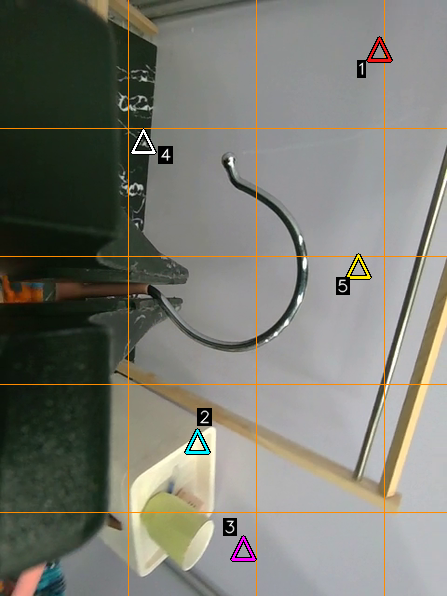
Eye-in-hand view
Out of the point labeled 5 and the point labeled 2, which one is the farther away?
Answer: The point labeled 2, I'd say.
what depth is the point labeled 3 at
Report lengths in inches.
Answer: Roughly 31.0 inches.
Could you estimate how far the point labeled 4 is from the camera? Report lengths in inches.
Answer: 28.9 inches from the camera.
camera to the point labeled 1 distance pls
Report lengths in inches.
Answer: 19.1 inches from the camera.
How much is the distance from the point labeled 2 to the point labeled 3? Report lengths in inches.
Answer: That's roughly 11.7 inches.
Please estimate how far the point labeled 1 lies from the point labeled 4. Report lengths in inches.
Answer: Roughly 17.6 inches.
